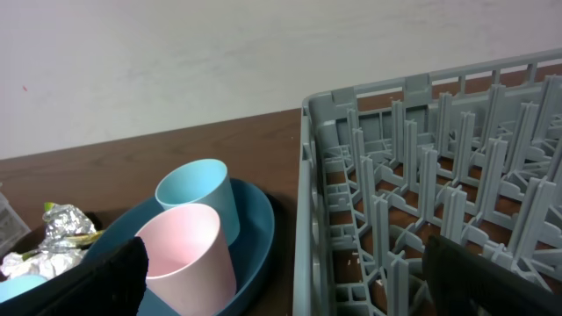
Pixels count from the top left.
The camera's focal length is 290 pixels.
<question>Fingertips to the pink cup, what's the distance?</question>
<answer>Roughly 12.7 centimeters.</answer>
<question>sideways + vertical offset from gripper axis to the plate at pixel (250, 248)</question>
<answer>3.1 centimeters left, 14.6 centimeters down.</answer>
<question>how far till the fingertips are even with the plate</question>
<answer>Roughly 16.5 centimeters.</answer>
